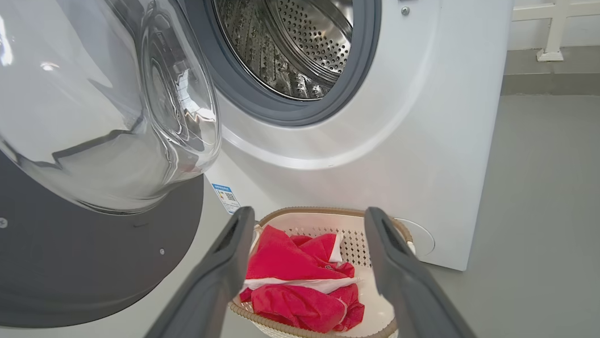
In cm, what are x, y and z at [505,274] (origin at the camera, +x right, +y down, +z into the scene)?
(37.0, 18.9, 48.3)

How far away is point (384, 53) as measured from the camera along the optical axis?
1.167 feet

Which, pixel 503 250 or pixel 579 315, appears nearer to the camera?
pixel 579 315

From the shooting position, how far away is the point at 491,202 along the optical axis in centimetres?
62.9

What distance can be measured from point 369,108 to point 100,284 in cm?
37.4

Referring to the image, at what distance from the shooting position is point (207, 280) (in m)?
0.07

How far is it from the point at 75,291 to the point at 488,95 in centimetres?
43.6

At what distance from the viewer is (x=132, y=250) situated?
0.28 meters

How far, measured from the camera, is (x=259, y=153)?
0.57 metres

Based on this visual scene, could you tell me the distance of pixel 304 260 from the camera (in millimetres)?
456

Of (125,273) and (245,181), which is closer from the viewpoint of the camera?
(125,273)

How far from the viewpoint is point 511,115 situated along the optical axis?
2.959 ft

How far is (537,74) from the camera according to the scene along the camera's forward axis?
0.93 m

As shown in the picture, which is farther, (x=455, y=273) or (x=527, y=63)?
(x=527, y=63)

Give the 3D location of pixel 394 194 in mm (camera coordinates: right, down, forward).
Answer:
(153, 42, 456)

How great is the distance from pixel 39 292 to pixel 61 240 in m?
0.04

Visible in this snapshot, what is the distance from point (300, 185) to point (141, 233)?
0.32 metres
